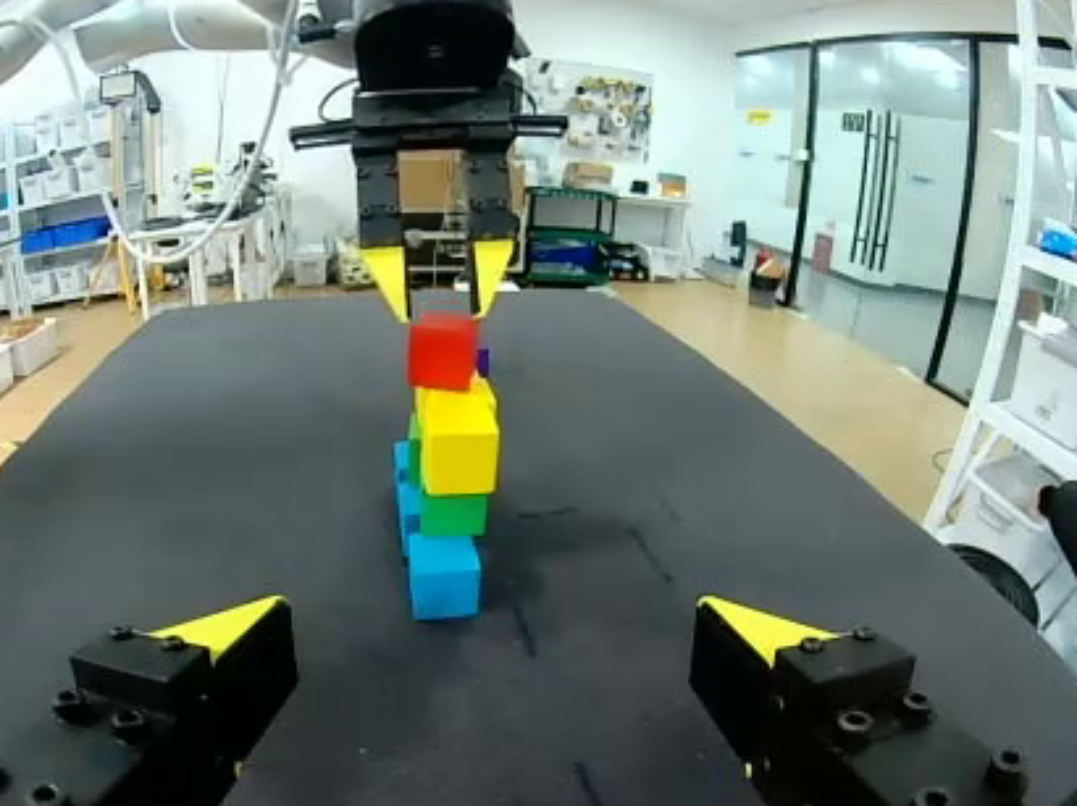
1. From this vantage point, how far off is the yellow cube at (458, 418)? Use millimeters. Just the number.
237
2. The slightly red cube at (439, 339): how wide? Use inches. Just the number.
1.2
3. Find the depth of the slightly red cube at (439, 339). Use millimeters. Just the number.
250
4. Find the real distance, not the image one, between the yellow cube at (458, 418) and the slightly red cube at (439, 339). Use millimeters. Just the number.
39
